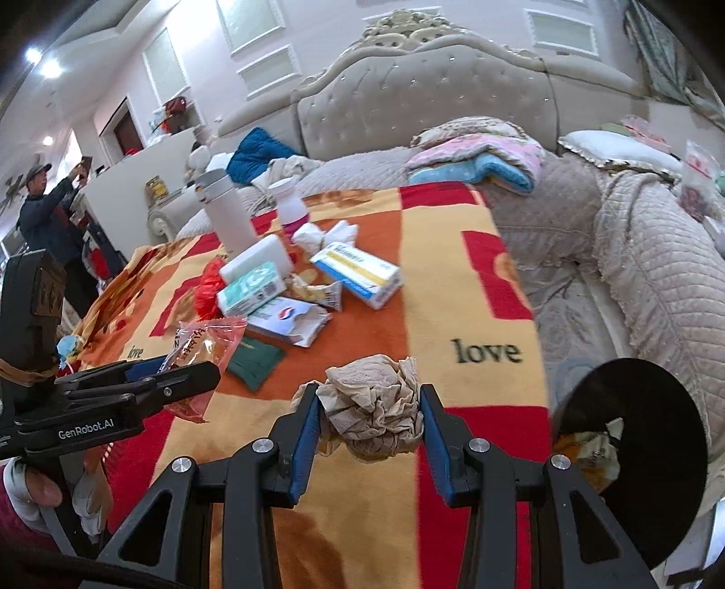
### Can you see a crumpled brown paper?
yes

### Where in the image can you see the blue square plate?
No blue square plate in view, so I can't say.

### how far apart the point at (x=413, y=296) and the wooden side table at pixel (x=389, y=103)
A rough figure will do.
I'd need a view that shows the wooden side table, and this one doesn't.

